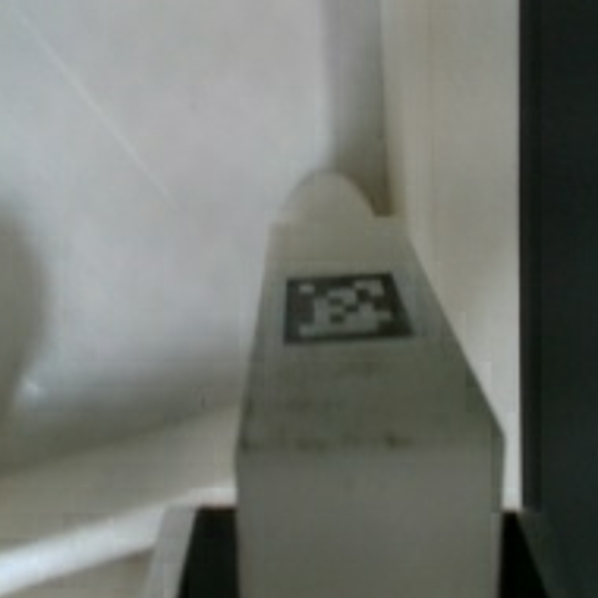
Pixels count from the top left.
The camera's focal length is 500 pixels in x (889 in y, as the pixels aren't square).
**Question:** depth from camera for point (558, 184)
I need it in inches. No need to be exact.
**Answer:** I'd say 6 inches.

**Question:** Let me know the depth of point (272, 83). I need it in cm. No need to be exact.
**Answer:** About 13 centimetres.

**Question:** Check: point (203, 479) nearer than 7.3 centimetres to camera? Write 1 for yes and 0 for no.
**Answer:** 0

